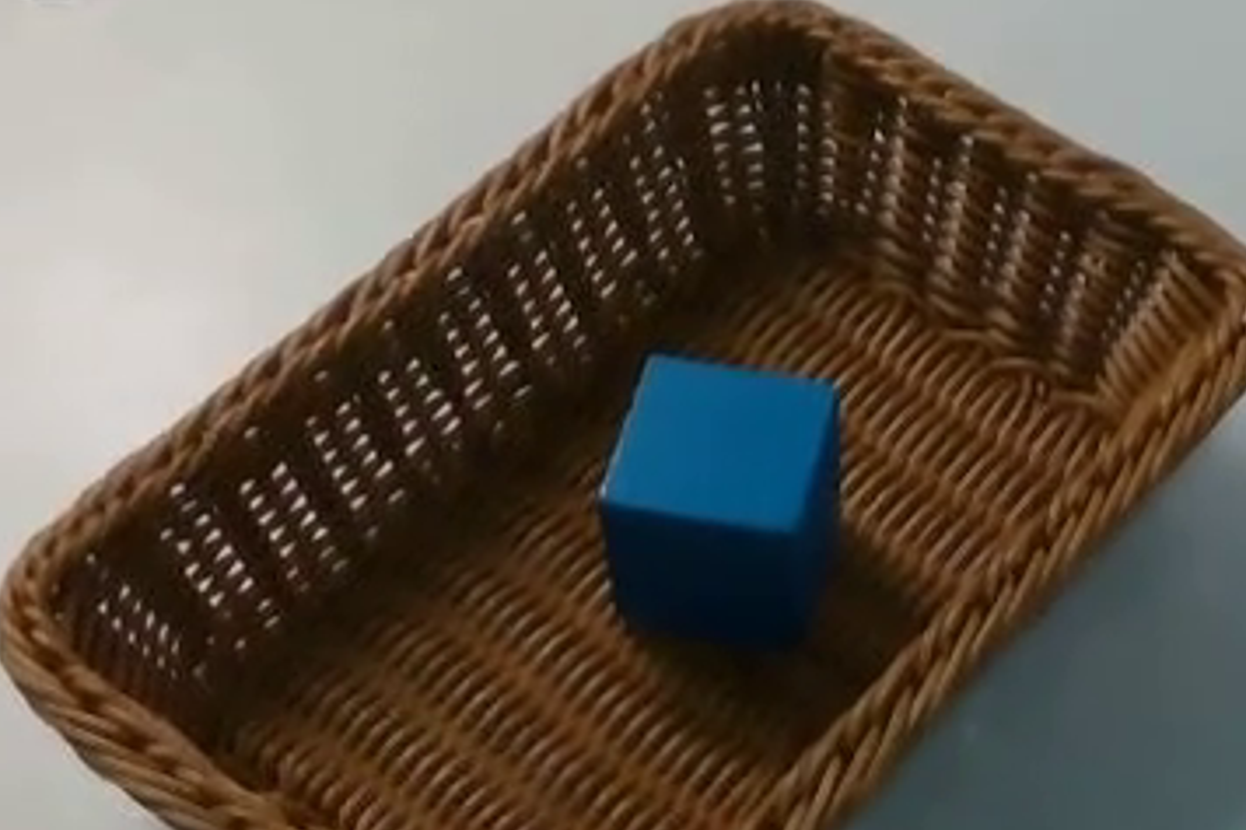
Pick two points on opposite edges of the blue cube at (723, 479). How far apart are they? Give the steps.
Actual size ≈ 7.1 cm
Opposite edges: (697, 637), (743, 368)
Size in pixels = √((743 − 697)² + (637 − 368)²) = 273 px
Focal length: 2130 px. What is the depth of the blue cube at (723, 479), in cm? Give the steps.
Distance from the camera = focal length × actual size ÷ size in pixels = 2130 × 7.1 ÷ 273 = 55.4 cm
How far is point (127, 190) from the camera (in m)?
0.677
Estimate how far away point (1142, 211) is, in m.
0.572
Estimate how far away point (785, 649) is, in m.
0.563
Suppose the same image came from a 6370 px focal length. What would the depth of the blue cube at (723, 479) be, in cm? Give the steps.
Distance from the camera = focal length × actual size ÷ size in pixels = 6370 × 7.1 ÷ 273 = 165.7 cm
